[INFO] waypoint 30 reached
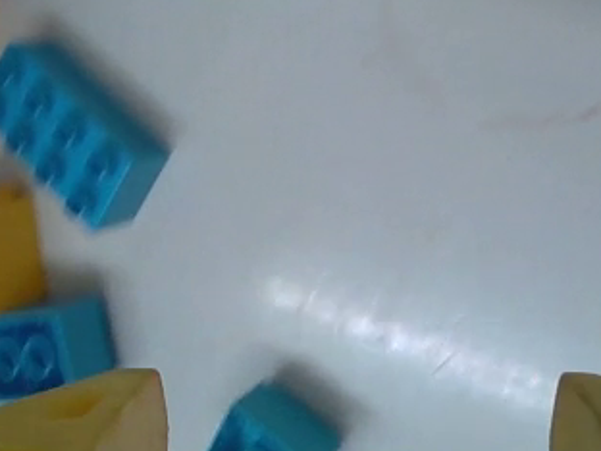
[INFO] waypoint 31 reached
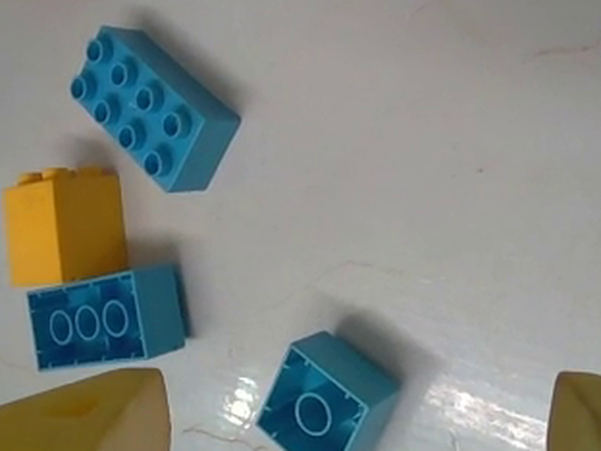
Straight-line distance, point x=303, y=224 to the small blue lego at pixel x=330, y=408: 6.0 centimetres.
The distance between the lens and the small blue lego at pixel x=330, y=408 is 22.9 centimetres.
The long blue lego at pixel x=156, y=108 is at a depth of 26.3 centimetres.
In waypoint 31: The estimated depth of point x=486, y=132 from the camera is 21.4 centimetres.
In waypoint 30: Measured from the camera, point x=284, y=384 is 24.7 centimetres away.
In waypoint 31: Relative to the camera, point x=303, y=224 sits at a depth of 25.6 centimetres.
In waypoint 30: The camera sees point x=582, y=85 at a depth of 18.2 centimetres.
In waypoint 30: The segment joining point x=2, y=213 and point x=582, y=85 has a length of 20.0 centimetres.
